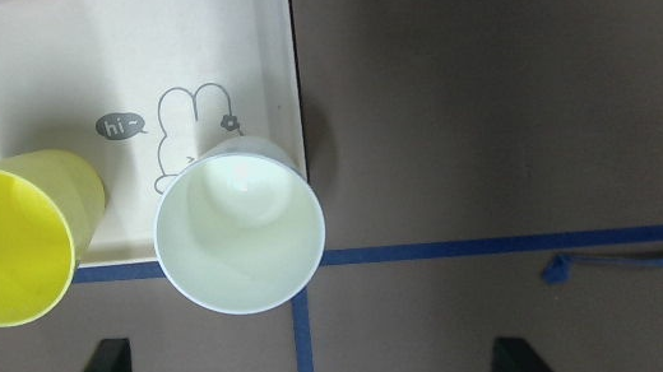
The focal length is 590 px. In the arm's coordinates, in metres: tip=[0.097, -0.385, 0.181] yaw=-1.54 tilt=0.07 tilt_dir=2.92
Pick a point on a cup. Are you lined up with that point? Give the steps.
Cup: pixel (0, 232)
Spot straight below the gripper: (302, 212)
Error right in the picture ≈ -0.162 m
Error up in the picture ≈ -0.017 m
Picture right, in the arm's axes = (cos(yaw), sin(yaw)) = (cos(-1.54), sin(-1.54)) = (0.031, -1.000)
Picture up, in the arm's axes = (-sin(yaw), cos(yaw)) = (1.000, 0.031)
Move = error right · picture right + error up · picture up = -0.162 · (0.031, -1.000) + (-0.017) · (1.000, 0.031) = (-0.022, 0.161) m
New position = tip + move = (0.097, -0.385) + (-0.022, 0.161) = (0.075, -0.224) m
Length of the move = √((-0.022)² + 0.161²) = 0.162 m
Lined up (within 0.02 m)? 0.162 ≥ 0.02, so no
